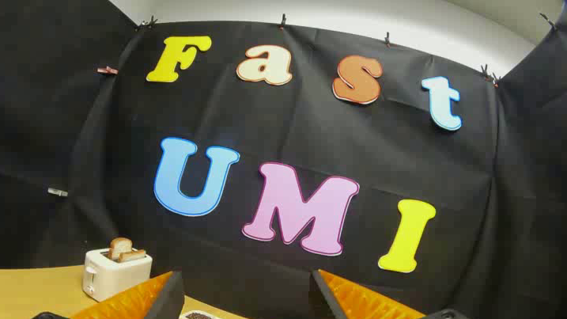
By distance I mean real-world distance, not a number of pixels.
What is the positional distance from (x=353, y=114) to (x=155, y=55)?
100.8 cm

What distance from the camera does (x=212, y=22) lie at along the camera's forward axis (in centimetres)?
114.2

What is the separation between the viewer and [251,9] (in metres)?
1.208

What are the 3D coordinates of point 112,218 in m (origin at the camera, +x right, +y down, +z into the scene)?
(-0.707, 0.283, 0.886)

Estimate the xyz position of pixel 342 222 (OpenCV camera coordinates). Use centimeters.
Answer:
(19.8, 23.1, 81.1)

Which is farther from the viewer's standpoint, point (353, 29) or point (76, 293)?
point (353, 29)

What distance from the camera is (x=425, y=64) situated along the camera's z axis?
3.159ft

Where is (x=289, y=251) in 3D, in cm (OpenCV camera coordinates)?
(2.7, 34.0, 79.6)

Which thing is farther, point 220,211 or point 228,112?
point 228,112

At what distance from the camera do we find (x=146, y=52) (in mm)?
1126

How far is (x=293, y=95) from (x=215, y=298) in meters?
0.901

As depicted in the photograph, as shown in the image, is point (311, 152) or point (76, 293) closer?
point (76, 293)

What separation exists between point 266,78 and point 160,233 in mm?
805

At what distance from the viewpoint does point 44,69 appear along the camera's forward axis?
2.287ft

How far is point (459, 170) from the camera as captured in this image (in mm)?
821

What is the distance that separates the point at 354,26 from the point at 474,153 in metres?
0.863

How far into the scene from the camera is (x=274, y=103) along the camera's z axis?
3.136ft

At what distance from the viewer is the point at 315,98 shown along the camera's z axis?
37.31 inches

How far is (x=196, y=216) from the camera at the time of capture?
85.4 cm

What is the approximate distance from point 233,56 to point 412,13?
1071 millimetres

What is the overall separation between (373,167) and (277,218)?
1.248ft
